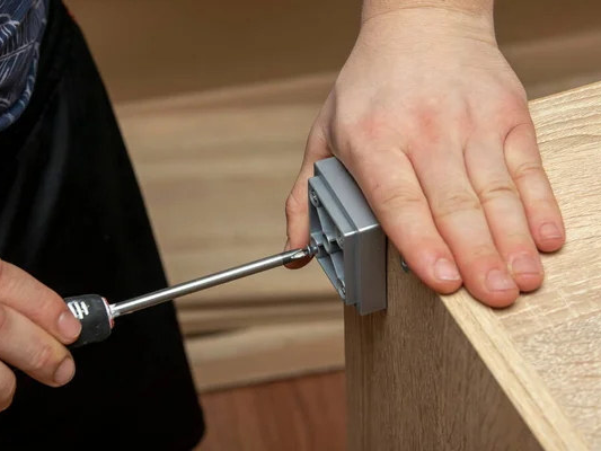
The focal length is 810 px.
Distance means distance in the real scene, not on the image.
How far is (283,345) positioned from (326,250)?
70 centimetres

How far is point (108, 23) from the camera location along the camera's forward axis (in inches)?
36.0

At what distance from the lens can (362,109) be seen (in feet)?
1.35

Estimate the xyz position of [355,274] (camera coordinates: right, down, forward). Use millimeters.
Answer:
(25, 22, 359)

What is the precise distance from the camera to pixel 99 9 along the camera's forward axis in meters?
0.90

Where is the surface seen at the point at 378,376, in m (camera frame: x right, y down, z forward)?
(0.04, 0.08, 0.42)

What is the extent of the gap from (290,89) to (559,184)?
635 millimetres

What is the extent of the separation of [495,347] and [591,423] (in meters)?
0.04

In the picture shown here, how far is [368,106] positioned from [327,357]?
0.73m

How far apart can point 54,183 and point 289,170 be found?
1.33 feet

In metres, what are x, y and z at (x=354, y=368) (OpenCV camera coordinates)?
(0.03, 0.08, 0.46)

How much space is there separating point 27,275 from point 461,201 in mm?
245

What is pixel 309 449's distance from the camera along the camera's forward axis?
105cm

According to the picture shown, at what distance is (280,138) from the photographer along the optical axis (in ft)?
3.20

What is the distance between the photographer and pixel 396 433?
16.5 inches

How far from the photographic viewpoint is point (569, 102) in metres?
0.40

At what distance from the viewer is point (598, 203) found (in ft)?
1.15

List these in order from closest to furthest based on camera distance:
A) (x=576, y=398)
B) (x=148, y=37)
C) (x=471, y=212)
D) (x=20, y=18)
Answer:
(x=576, y=398), (x=471, y=212), (x=20, y=18), (x=148, y=37)

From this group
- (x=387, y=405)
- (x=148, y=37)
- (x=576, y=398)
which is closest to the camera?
(x=576, y=398)

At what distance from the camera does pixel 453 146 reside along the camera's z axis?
1.24 feet

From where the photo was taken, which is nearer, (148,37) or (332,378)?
(148,37)

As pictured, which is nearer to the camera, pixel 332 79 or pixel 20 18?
pixel 20 18

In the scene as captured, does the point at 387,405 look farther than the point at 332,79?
No
